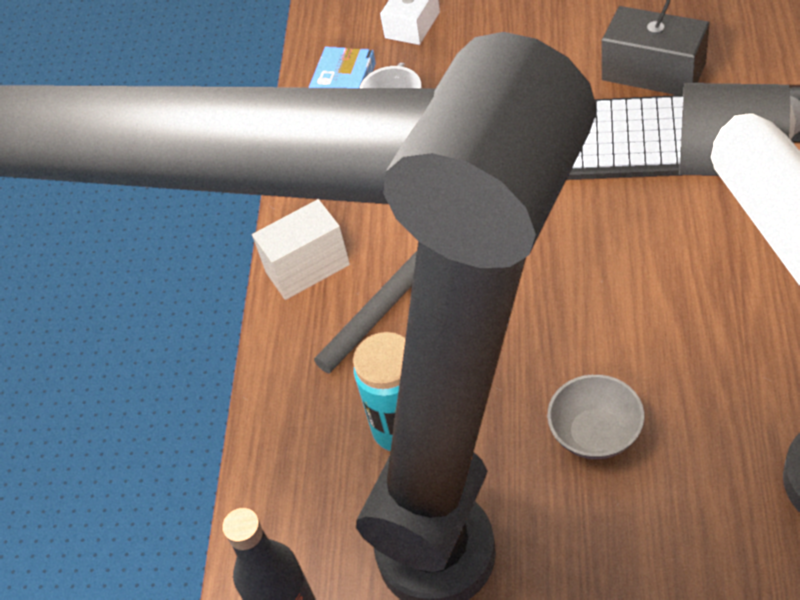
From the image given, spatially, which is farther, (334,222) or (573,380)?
(334,222)

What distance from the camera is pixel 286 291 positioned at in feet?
4.727

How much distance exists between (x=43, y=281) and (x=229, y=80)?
2.125 ft

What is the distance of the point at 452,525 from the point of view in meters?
1.090

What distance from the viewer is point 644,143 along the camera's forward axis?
4.931 feet

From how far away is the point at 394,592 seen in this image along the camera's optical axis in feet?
3.910

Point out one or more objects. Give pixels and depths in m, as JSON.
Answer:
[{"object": "bowl", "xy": [595, 416], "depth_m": 1.291}, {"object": "block", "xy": [301, 249], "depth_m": 1.405}]

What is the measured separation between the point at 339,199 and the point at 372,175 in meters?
0.044

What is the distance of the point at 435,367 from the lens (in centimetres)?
84.8

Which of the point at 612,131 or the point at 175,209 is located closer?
the point at 612,131

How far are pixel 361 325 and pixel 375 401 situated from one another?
180 millimetres

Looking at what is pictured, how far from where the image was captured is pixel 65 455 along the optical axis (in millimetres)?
2222

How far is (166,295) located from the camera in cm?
241.9

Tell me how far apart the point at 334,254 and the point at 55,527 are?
0.982 meters

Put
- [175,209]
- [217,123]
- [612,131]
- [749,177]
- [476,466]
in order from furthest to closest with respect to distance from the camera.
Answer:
1. [175,209]
2. [612,131]
3. [476,466]
4. [749,177]
5. [217,123]

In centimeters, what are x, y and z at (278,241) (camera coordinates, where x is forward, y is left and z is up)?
(141.0, 14.1, 6.8)

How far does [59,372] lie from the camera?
2339mm

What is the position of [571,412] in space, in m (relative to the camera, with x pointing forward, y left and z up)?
(1.293, -0.183, -0.120)
